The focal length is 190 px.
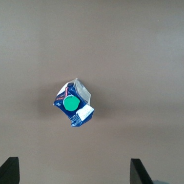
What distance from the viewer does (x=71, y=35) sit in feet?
1.858

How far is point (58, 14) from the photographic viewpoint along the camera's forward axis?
21.84 inches

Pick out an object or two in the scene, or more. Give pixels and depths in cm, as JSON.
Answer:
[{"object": "milk", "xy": [73, 103], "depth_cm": 40.1}]

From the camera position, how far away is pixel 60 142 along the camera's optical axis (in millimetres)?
617

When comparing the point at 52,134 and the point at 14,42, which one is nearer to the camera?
the point at 14,42

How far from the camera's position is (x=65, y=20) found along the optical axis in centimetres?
55.8

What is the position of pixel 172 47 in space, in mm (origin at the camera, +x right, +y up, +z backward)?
(252, 138, -591)

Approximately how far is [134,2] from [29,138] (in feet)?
1.752

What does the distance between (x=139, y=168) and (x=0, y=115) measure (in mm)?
565

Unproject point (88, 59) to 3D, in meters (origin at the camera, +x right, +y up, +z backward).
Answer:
(-0.011, 0.100, -0.581)

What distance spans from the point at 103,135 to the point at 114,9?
0.394 meters

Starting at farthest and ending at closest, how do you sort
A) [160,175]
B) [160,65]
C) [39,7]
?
1. [160,175]
2. [160,65]
3. [39,7]

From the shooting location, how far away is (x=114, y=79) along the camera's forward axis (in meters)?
0.595

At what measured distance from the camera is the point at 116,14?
22.25 inches

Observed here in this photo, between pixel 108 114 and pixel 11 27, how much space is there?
0.396m

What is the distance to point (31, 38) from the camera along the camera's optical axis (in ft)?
1.838

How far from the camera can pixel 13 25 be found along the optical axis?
55.1 cm

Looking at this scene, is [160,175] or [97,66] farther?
[160,175]
